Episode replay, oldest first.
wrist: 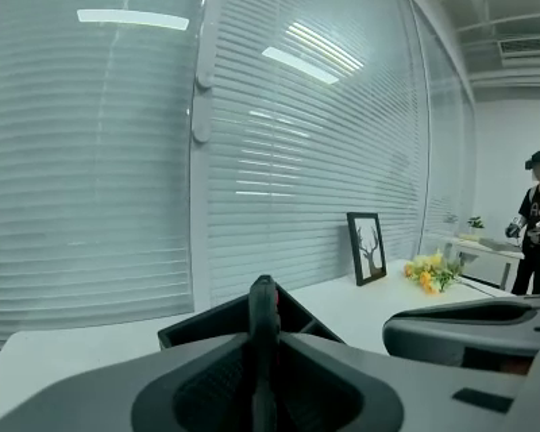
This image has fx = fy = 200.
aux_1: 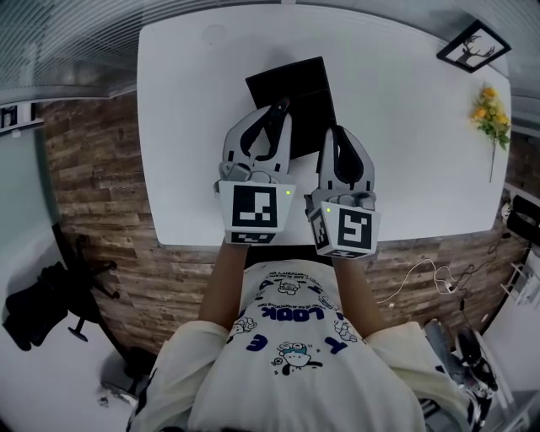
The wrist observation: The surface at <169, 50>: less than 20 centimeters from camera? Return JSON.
{"value": false}
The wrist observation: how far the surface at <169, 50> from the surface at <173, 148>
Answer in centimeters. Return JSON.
{"value_cm": 18.6}
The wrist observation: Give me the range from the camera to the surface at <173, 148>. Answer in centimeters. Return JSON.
{"value_cm": 32.0}
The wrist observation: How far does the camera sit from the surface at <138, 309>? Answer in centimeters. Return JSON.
{"value_cm": 30.9}
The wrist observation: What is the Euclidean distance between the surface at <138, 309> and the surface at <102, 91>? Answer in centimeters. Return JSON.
{"value_cm": 38.6}
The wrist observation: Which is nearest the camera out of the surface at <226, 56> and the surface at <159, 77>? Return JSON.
{"value": "surface at <159, 77>"}
